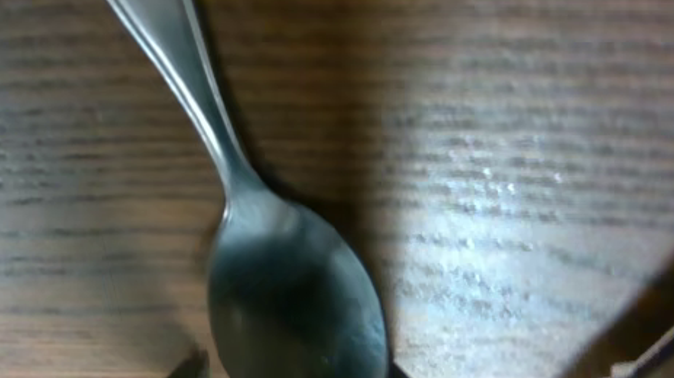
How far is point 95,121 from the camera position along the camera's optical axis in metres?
0.061

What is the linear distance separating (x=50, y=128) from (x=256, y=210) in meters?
0.031

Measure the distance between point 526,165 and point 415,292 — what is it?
0.093ft

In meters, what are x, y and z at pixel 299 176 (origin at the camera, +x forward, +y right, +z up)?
(0.068, -0.006, 0.002)

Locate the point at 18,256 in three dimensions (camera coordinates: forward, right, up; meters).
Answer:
(0.073, -0.054, -0.011)

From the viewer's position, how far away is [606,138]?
0.224ft

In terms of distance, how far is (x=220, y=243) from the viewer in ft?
0.238

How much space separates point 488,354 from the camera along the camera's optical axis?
94mm

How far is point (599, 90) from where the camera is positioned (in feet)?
0.211

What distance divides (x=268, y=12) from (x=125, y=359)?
2.90 inches

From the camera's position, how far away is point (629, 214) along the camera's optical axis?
0.249ft

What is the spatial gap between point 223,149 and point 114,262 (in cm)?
3.0

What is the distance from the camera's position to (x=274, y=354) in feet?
0.248

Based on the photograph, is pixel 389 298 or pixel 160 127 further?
pixel 389 298

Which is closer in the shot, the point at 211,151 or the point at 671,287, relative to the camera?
the point at 211,151

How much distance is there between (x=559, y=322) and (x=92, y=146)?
0.084 meters

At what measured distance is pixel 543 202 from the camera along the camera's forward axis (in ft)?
0.241

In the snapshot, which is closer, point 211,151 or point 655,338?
point 211,151

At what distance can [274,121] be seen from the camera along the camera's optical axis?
6.3cm

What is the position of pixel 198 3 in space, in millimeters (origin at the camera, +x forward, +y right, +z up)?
(54, -16, 22)

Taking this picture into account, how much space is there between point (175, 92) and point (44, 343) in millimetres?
63
